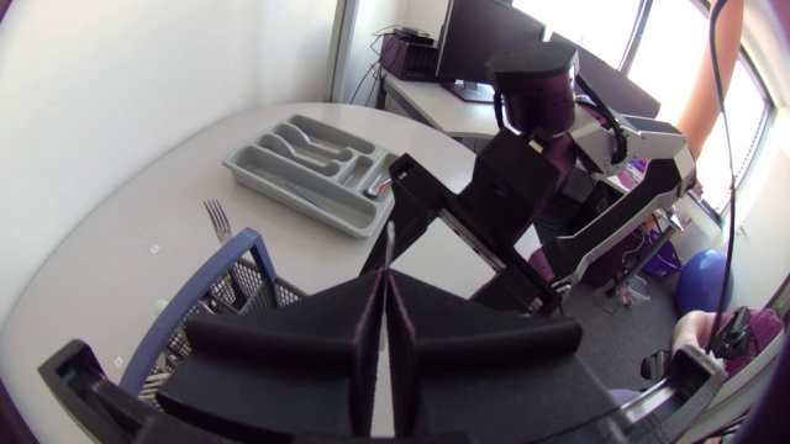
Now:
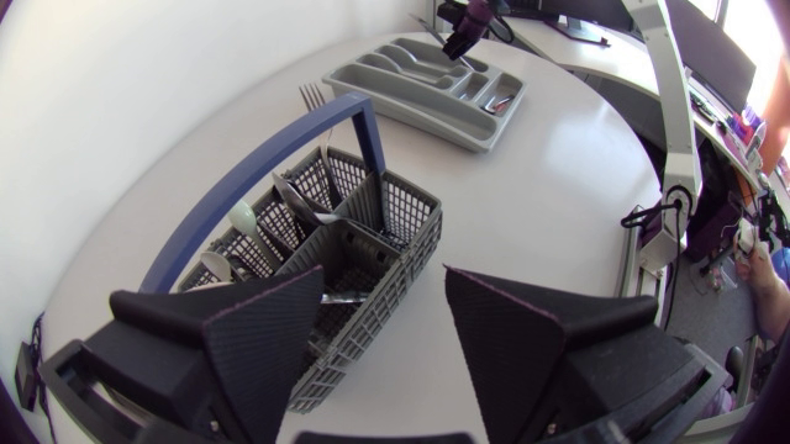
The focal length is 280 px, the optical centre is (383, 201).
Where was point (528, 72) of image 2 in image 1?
[417, 143]
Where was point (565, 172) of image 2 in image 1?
[441, 247]
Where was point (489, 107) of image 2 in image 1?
[372, 190]
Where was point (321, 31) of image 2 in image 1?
[226, 100]
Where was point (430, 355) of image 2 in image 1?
hidden
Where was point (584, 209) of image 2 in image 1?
[458, 279]
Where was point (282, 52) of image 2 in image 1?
[188, 122]
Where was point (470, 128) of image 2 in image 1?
[354, 214]
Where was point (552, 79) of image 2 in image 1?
[438, 151]
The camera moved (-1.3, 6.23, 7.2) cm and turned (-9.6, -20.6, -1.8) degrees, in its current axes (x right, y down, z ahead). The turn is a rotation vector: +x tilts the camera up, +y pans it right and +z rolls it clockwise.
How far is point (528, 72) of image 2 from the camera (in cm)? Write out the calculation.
In image 1: (417, 143)
Lens distortion: too large to triangulate
Depth by eye ≈ 62.9 cm
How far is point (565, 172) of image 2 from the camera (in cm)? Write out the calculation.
In image 1: (441, 247)
Lens distortion: too large to triangulate
Depth by eye ≈ 40.8 cm
